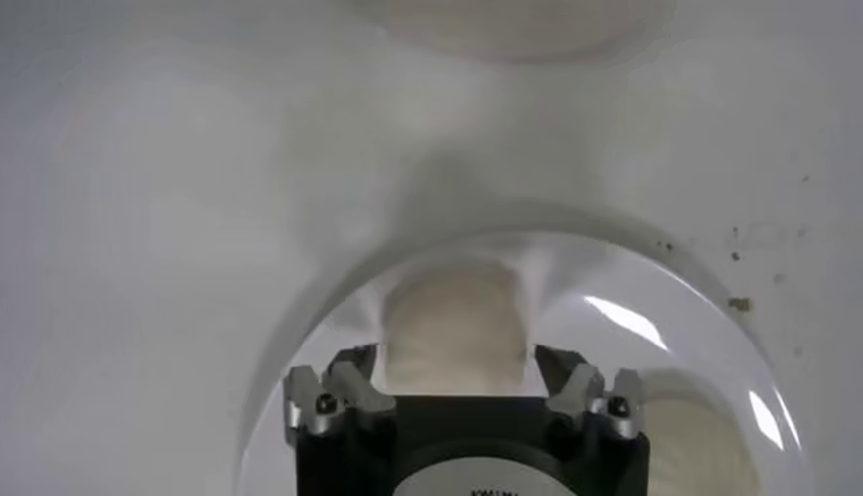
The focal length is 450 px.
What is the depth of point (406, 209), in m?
0.27
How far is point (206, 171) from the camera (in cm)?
26.5
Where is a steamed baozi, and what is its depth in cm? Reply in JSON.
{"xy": [455, 324], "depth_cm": 25.1}
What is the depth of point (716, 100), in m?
0.29
